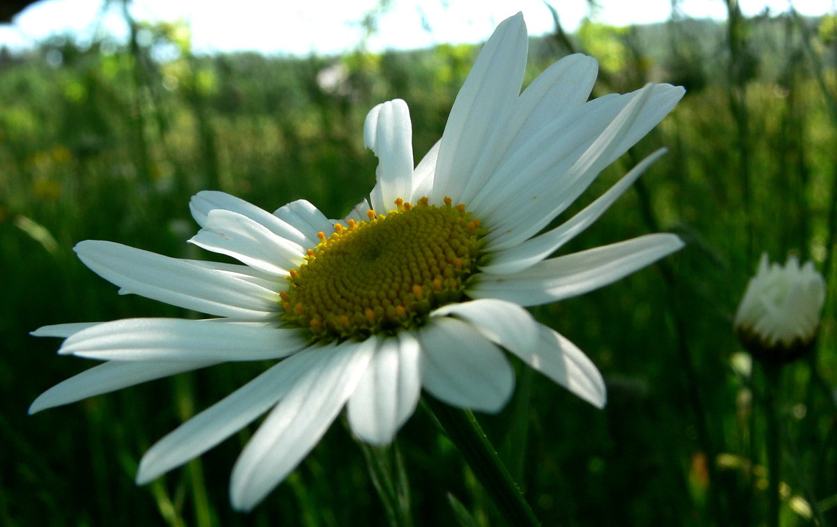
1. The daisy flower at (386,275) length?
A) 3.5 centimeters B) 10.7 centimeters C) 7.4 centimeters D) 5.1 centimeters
D
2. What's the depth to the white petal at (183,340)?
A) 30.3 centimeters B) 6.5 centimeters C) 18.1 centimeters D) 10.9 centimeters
B
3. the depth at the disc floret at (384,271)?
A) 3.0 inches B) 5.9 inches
A
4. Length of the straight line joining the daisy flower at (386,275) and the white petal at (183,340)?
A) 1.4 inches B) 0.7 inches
B
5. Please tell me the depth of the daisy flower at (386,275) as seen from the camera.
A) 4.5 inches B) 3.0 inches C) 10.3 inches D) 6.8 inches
B
